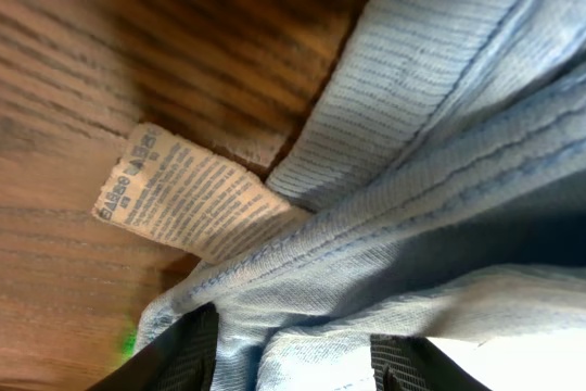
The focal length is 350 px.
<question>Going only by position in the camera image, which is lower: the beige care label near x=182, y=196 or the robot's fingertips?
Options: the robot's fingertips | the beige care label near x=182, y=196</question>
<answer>the robot's fingertips</answer>
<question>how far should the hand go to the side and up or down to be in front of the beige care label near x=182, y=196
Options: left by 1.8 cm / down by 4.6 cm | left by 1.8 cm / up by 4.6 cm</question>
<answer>left by 1.8 cm / up by 4.6 cm</answer>
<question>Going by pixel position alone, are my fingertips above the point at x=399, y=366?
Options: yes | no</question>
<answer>yes</answer>
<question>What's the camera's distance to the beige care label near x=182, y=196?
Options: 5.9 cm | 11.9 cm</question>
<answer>5.9 cm</answer>
